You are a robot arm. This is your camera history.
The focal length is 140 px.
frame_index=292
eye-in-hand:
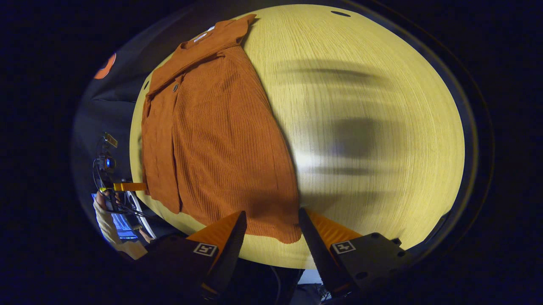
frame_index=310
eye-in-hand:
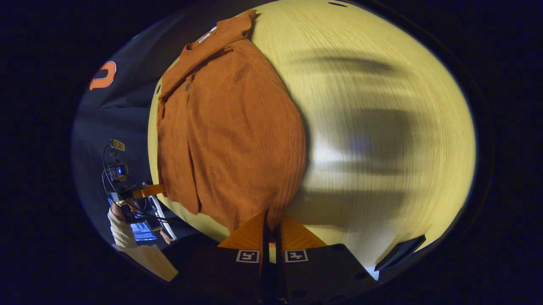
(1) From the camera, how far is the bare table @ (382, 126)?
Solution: 0.091 m.
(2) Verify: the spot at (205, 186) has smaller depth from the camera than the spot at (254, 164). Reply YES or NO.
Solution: NO.
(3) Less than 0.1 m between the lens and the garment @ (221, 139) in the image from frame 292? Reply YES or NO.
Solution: NO.
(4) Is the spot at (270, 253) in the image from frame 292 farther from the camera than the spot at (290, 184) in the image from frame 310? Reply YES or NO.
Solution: YES.
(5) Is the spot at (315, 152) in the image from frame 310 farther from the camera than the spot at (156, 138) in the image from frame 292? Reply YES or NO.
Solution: NO.
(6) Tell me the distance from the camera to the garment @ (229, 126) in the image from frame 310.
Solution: 0.152 m.
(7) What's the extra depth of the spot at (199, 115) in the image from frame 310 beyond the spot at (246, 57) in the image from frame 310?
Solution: 0.040 m.
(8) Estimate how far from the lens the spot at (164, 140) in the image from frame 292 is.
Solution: 0.195 m.
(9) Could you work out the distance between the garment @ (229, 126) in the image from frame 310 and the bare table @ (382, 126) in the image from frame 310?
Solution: 0.162 m.
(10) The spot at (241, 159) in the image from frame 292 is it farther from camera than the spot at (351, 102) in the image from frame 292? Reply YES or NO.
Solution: YES.
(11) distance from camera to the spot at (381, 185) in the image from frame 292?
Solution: 0.109 m.
